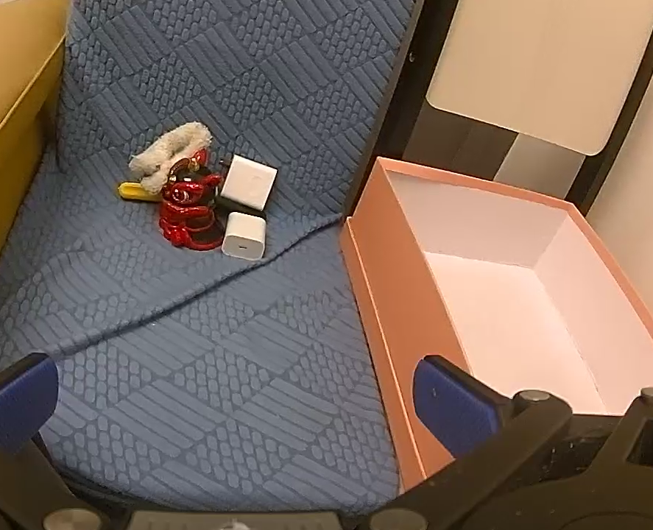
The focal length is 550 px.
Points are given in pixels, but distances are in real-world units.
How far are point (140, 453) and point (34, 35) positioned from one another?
1.353 feet

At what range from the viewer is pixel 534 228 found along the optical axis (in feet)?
2.320

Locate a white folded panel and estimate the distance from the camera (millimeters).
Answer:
(556,13), 545 millimeters

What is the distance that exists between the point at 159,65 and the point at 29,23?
149 millimetres

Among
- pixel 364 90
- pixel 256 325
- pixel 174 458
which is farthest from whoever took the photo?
pixel 364 90

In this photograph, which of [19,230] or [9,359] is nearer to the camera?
[9,359]

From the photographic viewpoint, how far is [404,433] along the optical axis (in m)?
0.450

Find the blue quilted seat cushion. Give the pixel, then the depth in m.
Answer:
(210, 359), 0.463 m

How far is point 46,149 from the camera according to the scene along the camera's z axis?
0.543 metres

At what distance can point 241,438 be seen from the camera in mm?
418

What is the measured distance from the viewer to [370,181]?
1.962ft

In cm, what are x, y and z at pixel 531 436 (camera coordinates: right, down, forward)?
(3.6, 2.9, 8.7)

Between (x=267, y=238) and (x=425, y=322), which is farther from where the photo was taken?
(x=267, y=238)

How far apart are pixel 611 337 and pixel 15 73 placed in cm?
69.7

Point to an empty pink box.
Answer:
[394, 300]

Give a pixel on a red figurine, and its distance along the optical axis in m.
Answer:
(189, 212), 0.533 m

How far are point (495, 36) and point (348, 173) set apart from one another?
235 mm

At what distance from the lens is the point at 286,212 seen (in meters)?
0.655

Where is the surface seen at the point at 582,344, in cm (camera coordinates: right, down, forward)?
(32.8, 10.1, 64.2)

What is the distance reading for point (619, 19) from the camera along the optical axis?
1.841 feet

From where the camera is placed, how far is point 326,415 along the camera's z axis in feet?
1.517
